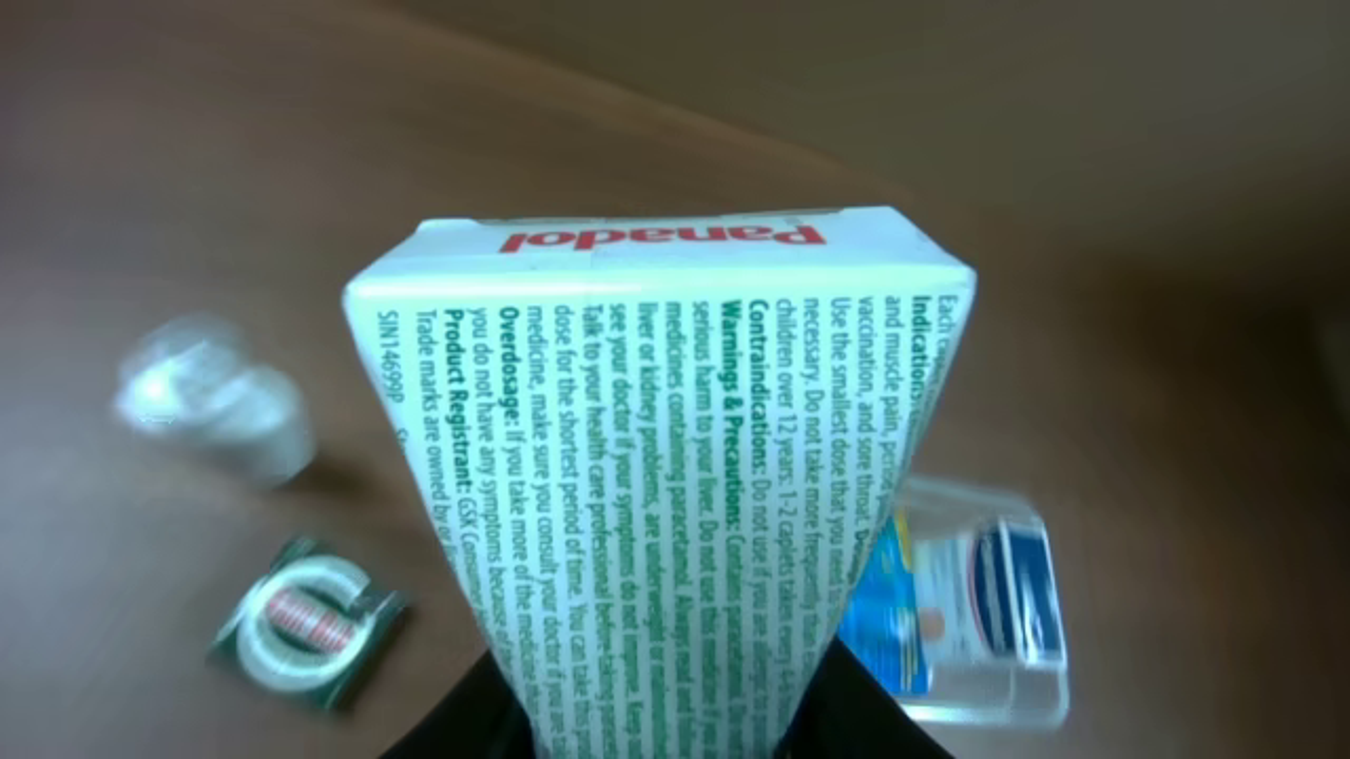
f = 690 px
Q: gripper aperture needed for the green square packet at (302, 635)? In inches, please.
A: 2.6
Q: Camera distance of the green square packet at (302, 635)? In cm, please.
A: 32.7
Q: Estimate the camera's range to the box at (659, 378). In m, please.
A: 0.057
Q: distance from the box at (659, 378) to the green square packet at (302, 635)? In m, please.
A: 0.346
